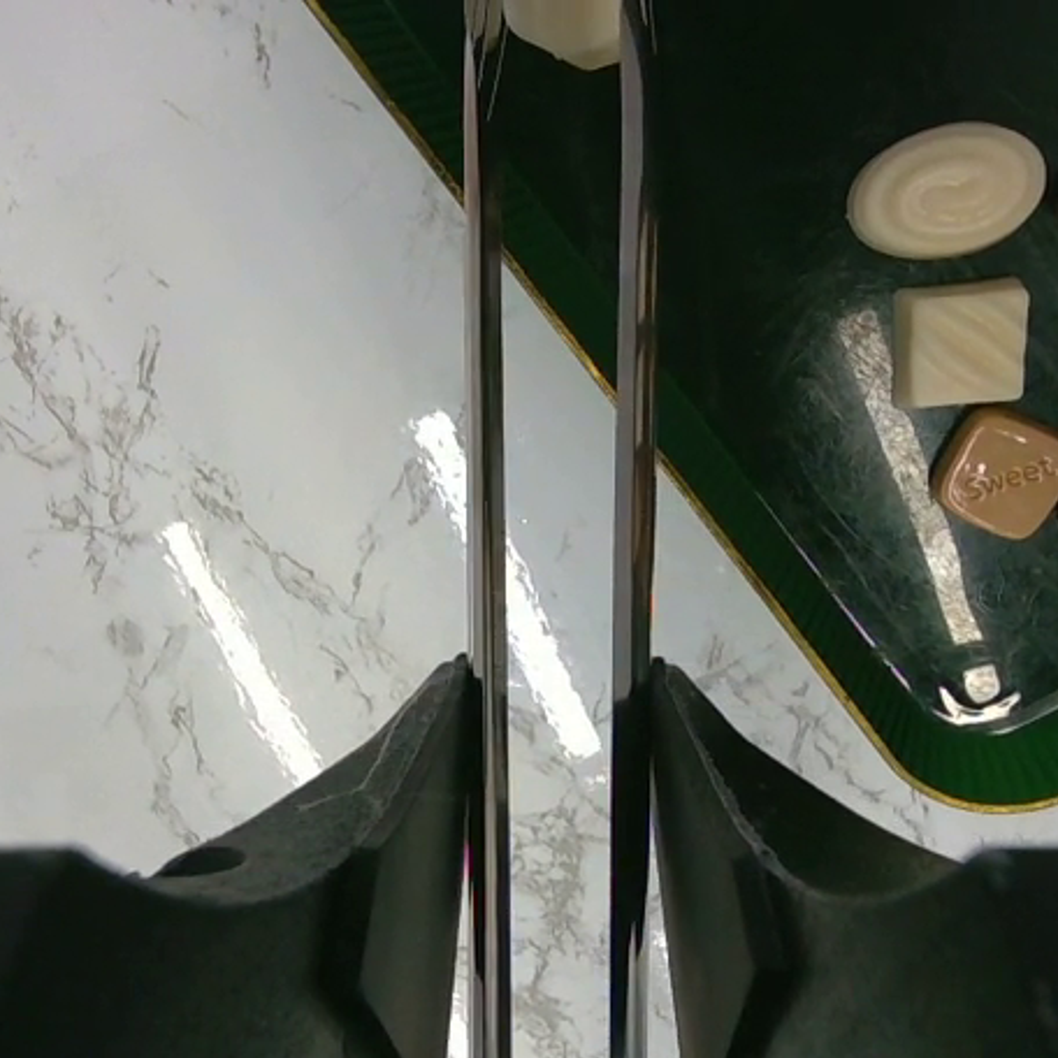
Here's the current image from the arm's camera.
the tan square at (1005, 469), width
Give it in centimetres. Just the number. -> 2.7
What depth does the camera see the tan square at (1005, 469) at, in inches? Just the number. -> 8.0
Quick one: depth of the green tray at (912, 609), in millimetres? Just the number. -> 228
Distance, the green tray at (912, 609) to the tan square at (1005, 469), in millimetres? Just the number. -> 43
